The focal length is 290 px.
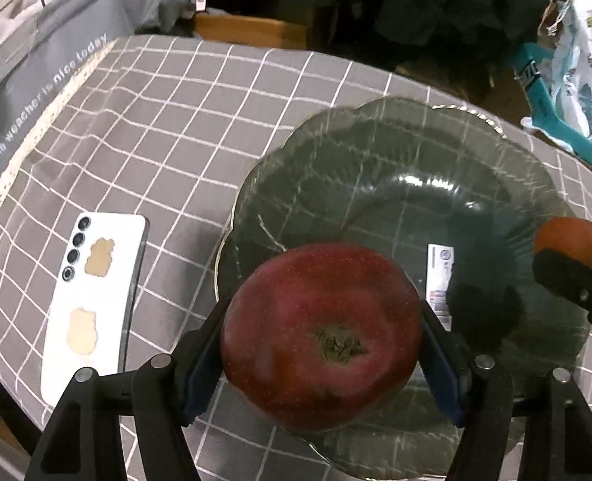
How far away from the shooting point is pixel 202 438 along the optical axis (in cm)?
14.1

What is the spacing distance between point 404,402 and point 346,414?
0.116 m

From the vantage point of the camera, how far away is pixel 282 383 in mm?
70

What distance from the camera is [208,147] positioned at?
0.228m

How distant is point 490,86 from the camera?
460mm

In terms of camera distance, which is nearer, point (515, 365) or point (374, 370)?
point (374, 370)

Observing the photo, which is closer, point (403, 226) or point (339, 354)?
point (339, 354)

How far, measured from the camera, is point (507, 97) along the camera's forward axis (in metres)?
0.394

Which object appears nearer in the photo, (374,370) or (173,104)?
(374,370)

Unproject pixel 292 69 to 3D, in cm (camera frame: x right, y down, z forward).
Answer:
(-0.6, -16.0, 23.9)

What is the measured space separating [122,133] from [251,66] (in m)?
0.141

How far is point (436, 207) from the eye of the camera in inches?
7.95

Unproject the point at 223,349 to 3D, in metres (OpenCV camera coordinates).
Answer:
(-0.023, 0.034, 0.085)

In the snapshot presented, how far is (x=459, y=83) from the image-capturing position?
57.6cm

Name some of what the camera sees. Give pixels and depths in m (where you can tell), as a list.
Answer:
- grey tablecloth (172, 97): 0.242 m
- white smartphone (94, 300): 0.166 m
- grey fabric bin (40, 97)
- small white printed label (439, 281): 0.182 m

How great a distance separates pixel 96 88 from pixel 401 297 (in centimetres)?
36.6

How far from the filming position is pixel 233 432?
0.471 feet
